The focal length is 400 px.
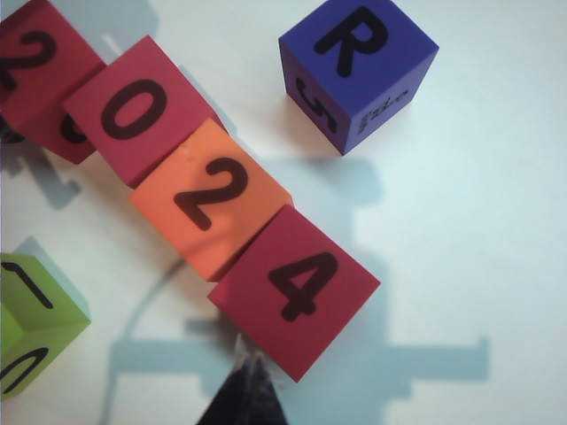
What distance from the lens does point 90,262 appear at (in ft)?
0.719

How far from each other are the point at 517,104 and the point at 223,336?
0.201 metres

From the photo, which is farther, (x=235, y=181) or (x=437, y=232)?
(x=437, y=232)

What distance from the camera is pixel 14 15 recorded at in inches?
7.52

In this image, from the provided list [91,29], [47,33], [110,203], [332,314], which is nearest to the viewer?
[332,314]

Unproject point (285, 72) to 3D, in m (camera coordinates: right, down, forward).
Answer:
(-0.001, -0.071, 0.206)

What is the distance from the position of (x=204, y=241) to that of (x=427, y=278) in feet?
0.381

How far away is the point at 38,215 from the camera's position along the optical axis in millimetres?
226

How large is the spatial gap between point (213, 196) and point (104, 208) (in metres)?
0.089

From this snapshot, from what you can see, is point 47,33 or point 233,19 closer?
point 47,33

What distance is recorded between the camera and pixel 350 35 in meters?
0.180

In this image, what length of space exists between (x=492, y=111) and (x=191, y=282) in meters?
0.187

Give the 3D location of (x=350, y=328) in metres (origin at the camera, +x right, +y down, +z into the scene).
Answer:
(0.031, 0.060, 0.206)

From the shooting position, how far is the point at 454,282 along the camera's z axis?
0.207 m

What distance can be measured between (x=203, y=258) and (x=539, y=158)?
18.2 centimetres

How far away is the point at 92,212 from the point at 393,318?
0.564 feet

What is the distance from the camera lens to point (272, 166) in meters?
0.223

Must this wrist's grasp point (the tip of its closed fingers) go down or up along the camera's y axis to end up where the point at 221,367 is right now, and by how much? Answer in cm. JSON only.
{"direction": "down", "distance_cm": 4.2}

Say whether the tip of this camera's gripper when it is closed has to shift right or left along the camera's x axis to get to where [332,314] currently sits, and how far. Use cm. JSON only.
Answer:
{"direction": "right", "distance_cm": 2.6}

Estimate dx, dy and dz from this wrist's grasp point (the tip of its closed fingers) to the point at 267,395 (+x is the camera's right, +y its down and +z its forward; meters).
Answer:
(0.005, 0.000, -0.014)

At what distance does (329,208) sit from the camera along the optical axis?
0.713ft

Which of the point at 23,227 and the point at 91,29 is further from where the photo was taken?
the point at 91,29

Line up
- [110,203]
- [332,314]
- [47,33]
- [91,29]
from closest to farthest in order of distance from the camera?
[332,314]
[47,33]
[110,203]
[91,29]

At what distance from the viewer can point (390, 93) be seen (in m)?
0.181

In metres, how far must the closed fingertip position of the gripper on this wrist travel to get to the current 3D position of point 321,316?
0.067

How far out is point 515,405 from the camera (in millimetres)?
195

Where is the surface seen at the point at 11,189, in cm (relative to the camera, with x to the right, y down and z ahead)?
(-15.7, -1.2, 22.9)
